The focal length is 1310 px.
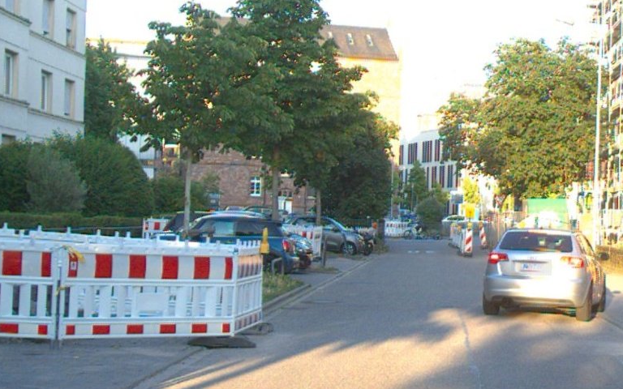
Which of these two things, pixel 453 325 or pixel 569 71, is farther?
pixel 569 71

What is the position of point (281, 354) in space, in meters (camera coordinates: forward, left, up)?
(14.34, 0.31, -1.66)

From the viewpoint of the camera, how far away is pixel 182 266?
15.1 metres

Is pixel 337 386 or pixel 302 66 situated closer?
pixel 337 386

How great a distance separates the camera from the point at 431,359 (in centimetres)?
1365

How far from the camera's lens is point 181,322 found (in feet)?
49.1

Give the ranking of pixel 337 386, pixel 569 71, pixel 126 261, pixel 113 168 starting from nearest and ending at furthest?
pixel 337 386, pixel 126 261, pixel 113 168, pixel 569 71

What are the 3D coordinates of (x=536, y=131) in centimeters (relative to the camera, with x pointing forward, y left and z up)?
(6406, -1110, 298)

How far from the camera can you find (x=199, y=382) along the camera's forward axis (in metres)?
11.8

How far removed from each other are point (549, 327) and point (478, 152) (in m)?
45.6

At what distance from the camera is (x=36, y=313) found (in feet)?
49.0

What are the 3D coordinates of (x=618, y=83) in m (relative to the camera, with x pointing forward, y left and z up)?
(64.14, -15.27, 5.28)

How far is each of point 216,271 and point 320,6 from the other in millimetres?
24819

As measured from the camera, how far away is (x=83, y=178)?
44506mm

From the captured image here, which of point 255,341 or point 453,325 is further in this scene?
point 453,325

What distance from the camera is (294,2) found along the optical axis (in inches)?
1512

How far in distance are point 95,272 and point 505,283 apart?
7.80m

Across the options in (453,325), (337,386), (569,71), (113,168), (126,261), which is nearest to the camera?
(337,386)

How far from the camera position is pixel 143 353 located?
14.2 meters

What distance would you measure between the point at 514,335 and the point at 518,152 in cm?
4846

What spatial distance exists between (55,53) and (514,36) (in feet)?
76.4

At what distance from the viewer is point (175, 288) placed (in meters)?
17.8

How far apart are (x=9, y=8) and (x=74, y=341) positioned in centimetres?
3753
